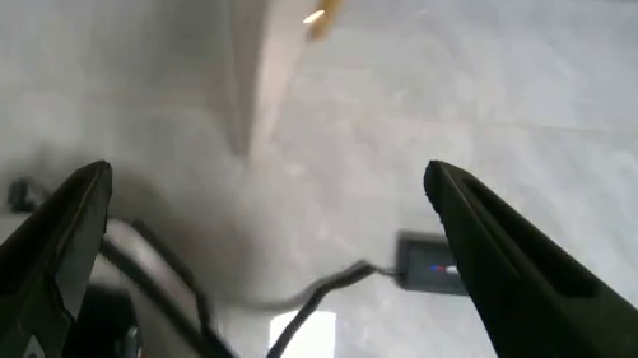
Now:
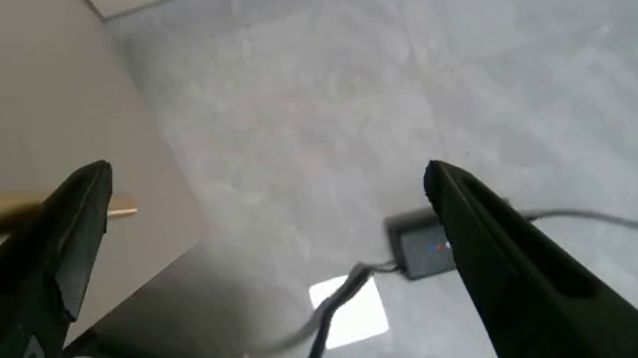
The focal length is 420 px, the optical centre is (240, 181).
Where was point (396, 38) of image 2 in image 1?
[465, 82]
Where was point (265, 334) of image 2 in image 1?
[258, 289]
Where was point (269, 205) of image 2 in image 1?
[305, 180]
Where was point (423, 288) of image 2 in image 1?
[412, 302]
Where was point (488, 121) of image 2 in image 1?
[518, 182]
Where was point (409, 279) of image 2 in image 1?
[404, 288]
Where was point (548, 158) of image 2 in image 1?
[558, 234]
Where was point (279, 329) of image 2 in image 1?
[272, 290]
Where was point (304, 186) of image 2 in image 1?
[342, 176]
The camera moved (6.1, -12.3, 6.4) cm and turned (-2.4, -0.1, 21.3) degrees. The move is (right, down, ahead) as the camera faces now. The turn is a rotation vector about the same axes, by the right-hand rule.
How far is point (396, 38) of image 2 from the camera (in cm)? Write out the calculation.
Match in image 1: (465, 82)
Lens distortion: small
With the camera's turn undone = (465, 82) rotated by (2.4, 0.1, -21.3) degrees = (414, -13)
Parallax in y = -13 − 38 = -51 px
Pixels from centre = -13 − 181 = -194 px
Depth = (focal length × move down − pixels from centre × move ahead) ÷ parallax = (420 × (-12.3) − (-194) × 6.4) ÷ (-51) = (-5166 − (-1241.6)) ÷ (-51) = -3924.4 ÷ (-51) = 76.9 cm
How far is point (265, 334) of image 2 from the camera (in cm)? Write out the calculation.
Match in image 1: (258, 289)
Lens distortion: small
With the camera's turn undone = (258, 289) rotated by (2.4, 0.1, -21.3) degrees = (293, 257)
Parallax in y = 257 − 334 = -77 px
Pixels from centre = 257 − 181 = 76 px
Depth = (focal length × move down − pixels from centre × move ahead) ÷ parallax = (420 × (-12.3) − 76 × 6.4) ÷ (-77) = (-5166 − 486.4) ÷ (-77) = -5652.4 ÷ (-77) = 73.4 cm
